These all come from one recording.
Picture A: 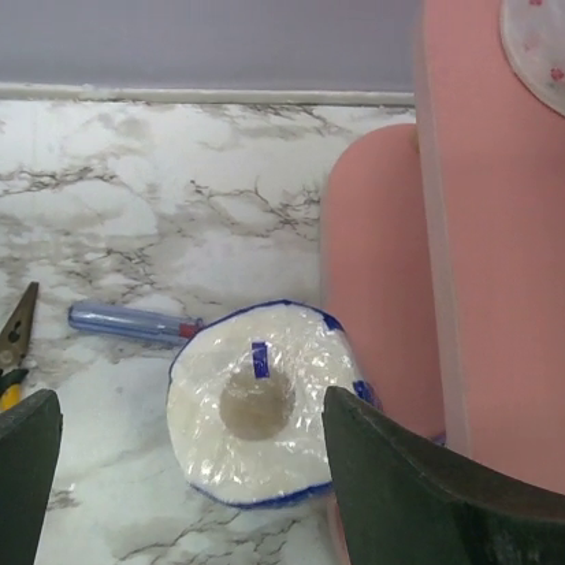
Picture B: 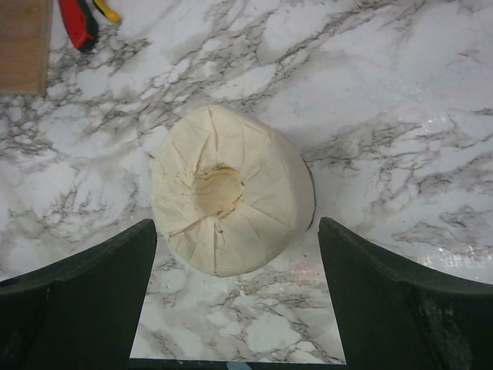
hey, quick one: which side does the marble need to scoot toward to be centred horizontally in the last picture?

left

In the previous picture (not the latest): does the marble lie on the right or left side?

left

